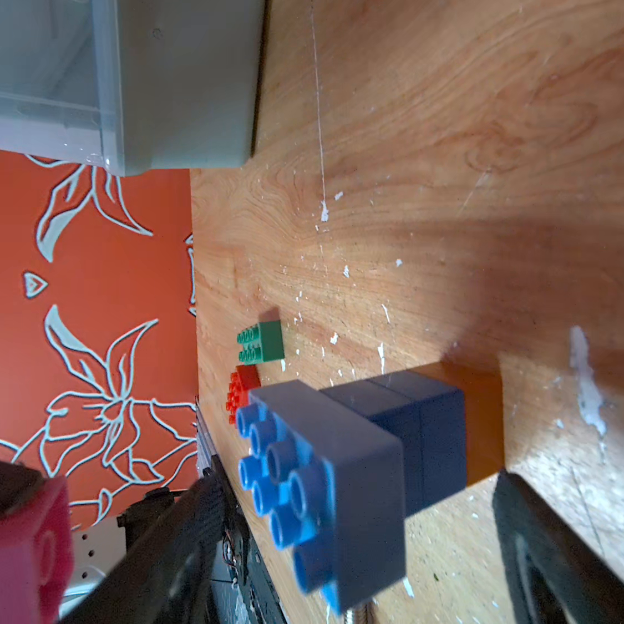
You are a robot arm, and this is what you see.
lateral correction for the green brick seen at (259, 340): left
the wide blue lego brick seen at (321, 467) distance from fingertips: 1.9 cm
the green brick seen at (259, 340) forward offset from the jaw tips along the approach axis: 20.1 cm
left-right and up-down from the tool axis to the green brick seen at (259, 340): left by 8.6 cm; down by 9.6 cm
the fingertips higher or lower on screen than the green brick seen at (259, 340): lower
